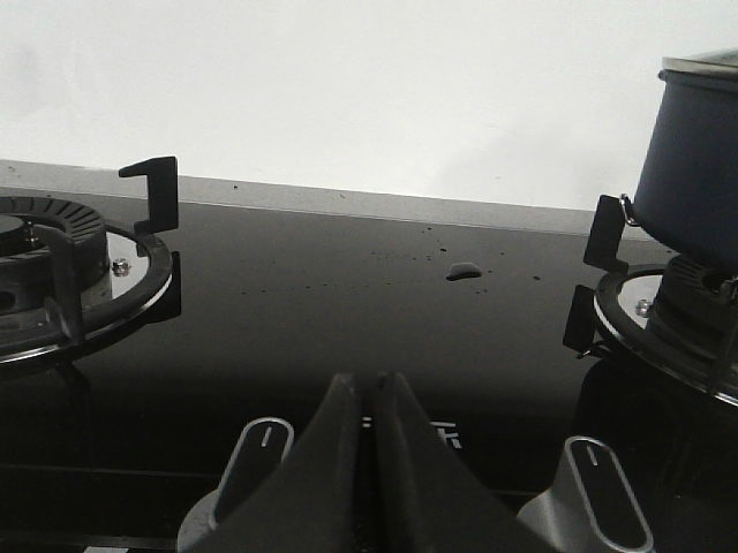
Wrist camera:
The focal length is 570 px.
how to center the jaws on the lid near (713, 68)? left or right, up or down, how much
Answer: Right by 15.8cm, up by 5.9cm.
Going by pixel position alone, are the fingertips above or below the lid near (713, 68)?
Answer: Below.
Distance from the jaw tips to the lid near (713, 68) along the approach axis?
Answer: 17.3cm.
